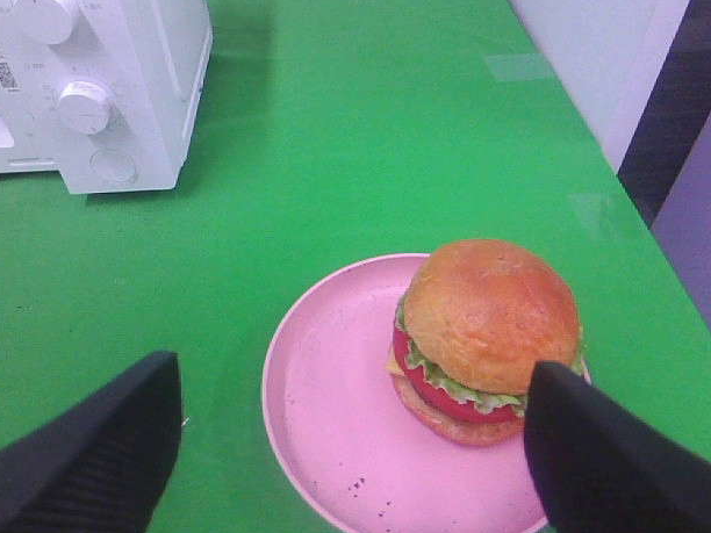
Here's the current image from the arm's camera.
Now determine: the spot at pixel (387, 427) or the spot at pixel (471, 220), which is farther from the camera?
the spot at pixel (471, 220)
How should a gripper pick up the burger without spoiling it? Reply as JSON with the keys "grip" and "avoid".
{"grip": "hold it gently by the sides, keeping it level", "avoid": "squeezing hard or tilting it so the layers slide apart"}
Tell me if the pink plate at (336, 430) is nearer to the camera than 30 inches. Yes or no?
yes
Of the spot at pixel (394, 92) and the spot at pixel (479, 299), which has the smaller depth?
the spot at pixel (479, 299)
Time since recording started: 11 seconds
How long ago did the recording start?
11 seconds ago
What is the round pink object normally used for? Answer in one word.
Serving
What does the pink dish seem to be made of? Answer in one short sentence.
It seems to be made of smooth plastic.
How far back from the lens is the spot at pixel (280, 207) (inches)?
approximately 20.2 inches
